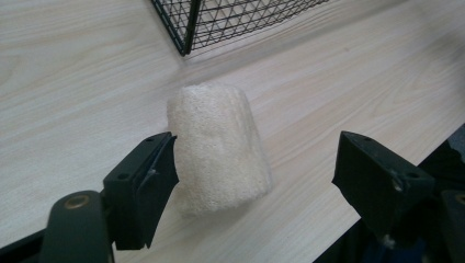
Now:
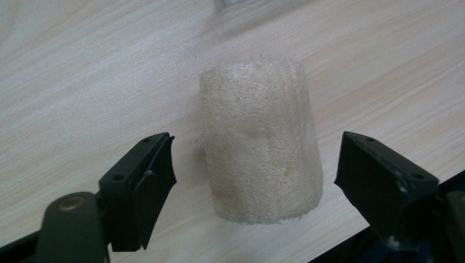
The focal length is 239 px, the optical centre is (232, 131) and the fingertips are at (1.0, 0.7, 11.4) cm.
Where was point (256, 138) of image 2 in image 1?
[212, 137]
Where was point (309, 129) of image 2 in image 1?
[255, 134]
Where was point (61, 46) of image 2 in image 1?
[50, 91]
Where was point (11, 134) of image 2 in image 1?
out of view
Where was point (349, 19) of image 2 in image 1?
[279, 75]
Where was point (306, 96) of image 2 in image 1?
[248, 110]
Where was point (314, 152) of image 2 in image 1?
[260, 152]
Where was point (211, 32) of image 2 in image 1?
[175, 82]
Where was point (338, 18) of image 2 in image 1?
[271, 74]
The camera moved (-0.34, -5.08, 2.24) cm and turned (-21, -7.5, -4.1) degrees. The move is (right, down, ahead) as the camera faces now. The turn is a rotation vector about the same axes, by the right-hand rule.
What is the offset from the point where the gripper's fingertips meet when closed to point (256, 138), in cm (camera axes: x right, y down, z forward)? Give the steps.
In image 1: (212, 137)
Lens distortion: small
Corrected for the turn = (212, 137) rotated by (21, 7.5, 4.1) degrees = (246, 46)
Disparity in y = 46 - 138 = -92 px
Pixels from centre = 46 - 131 = -85 px
Depth = (focal length * move down - pixels from centre * move ahead) / disparity = (239 * (-5.08) - (-85) * 2.24) / (-92) = (-1214.12 - (-190.4)) / (-92) = -1023.72 / (-92) = 11.1 cm
Right of the camera = (x - centre x) * depth / focal length = (256 - 232) * 11.1 / 239 = 1.1 cm
Down from the camera = (y - centre y) * depth / focal length = (138 - 131) * 11.1 / 239 = 0.3 cm
From the fingertips = (right, down, depth) - fingertips = (1.1, 0.3, 11.1) - (1.0, 0.7, 11.4) = (0.1, -0.4, -0.3) cm
If I closed now, would that point be between the fingertips? yes
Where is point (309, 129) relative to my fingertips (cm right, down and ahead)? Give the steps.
In image 1: (255, 134)
Lens distortion: small
Corrected for the turn = (255, 134) rotated by (21, 7.5, 4.1) degrees = (293, 45)
Disparity in y = 45 - 129 = -84 px
Pixels from centre = 45 - 131 = -86 px
Depth = (focal length * move down - pixels from centre * move ahead) / disparity = (239 * (-5.08) - (-86) * 2.24) / (-84) = (-1214.12 - (-192.64)) / (-84) = -1021.48 / (-84) = 12.2 cm
Right of the camera = (x - centre x) * depth / focal length = (309 - 232) * 12.2 / 239 = 3.9 cm
Down from the camera = (y - centre y) * depth / focal length = (129 - 131) * 12.2 / 239 = -0.1 cm
From the fingertips = (right, down, depth) - fingertips = (3.9, -0.1, 12.2) - (1.0, 0.7, 11.4) = (2.9, -0.8, 0.8) cm
If I closed now, would that point be between the fingertips? maybe
